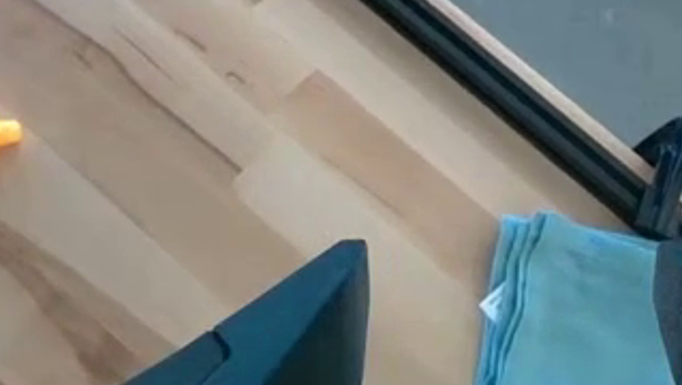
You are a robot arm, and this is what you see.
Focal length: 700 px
Operator: is the point at (289,163) more distant from the lens than the point at (661,50)
Return JSON.
Robot: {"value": false}
Operator: How far do you reckon the point at (289,163) is from the point at (644,93) (cm)? Return JSON.
Robot: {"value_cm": 128.9}
Operator: Estimate the distance from the camera to the point at (67,185). Measure in cm. Return JSON.
Robot: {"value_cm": 38.3}
Operator: Does the point at (554,99) sit beyond the 18 centimetres mark from the camera? Return JSON.
Robot: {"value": true}
Operator: Give the depth of the point at (618,227) relative to the camera. Measure in cm. Return JSON.
Robot: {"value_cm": 39.8}
Operator: From the camera's point of view, is the point at (644,93) or the point at (133,22) farther away? Return JSON.
Robot: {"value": "point at (644,93)"}
Operator: How far off is the point at (133,22) from the point at (661,50) (cm)? Return JSON.
Robot: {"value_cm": 139.6}
